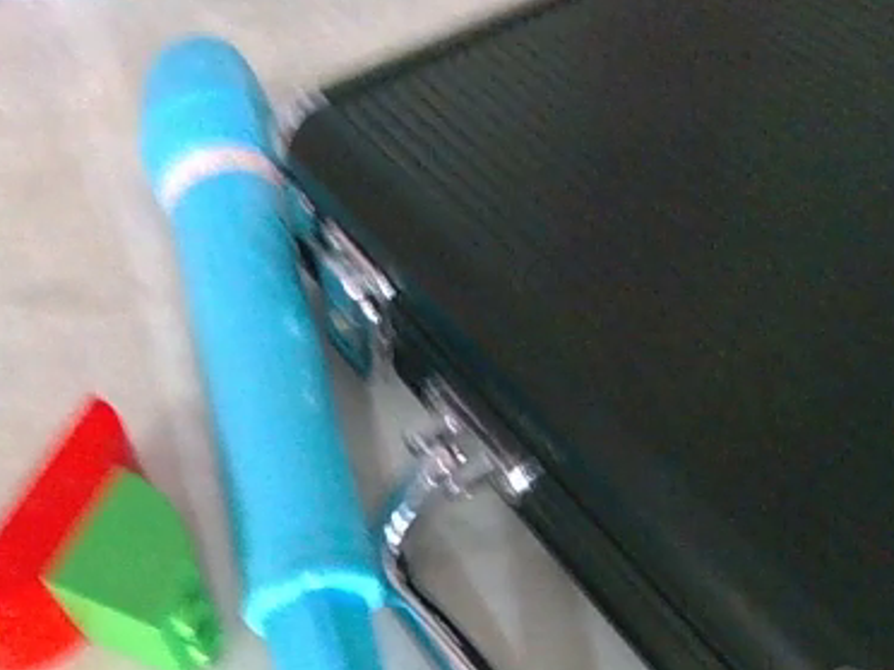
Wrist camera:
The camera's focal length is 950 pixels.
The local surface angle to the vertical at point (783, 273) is 90 degrees.
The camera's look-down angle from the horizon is 50 degrees.
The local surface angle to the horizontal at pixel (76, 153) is 0 degrees.
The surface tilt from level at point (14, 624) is 87 degrees.
